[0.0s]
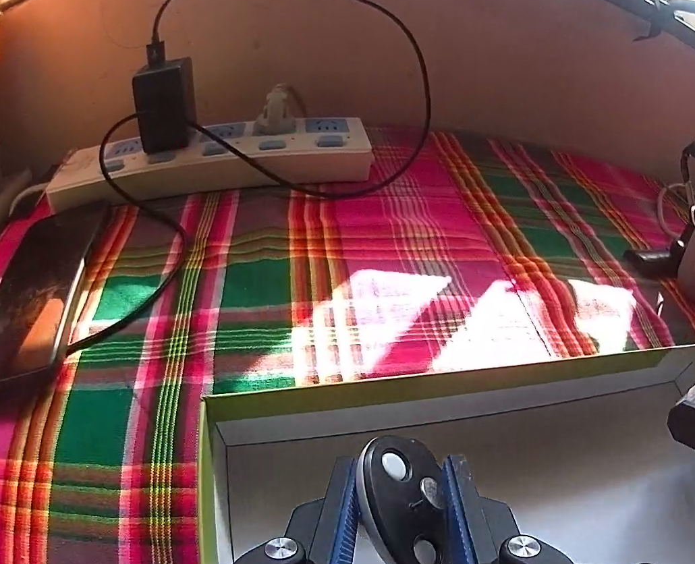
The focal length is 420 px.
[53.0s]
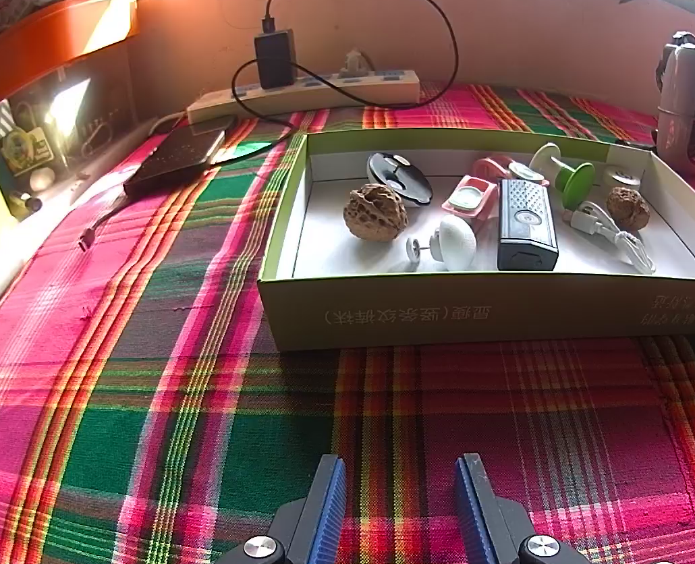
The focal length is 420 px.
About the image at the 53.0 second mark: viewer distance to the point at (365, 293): 140 millimetres
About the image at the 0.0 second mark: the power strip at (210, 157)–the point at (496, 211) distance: 210 millimetres
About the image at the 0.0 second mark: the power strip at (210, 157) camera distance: 279 millimetres
